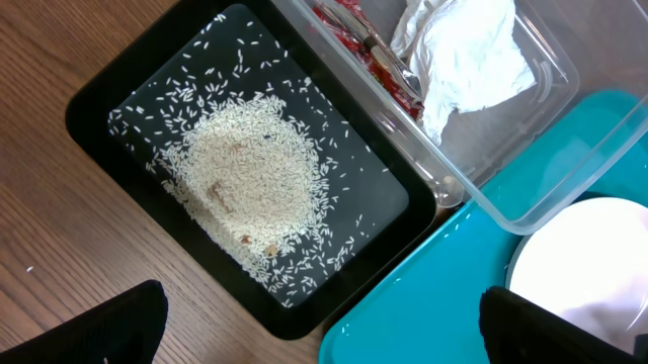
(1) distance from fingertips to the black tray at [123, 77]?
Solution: roughly 10.6 inches
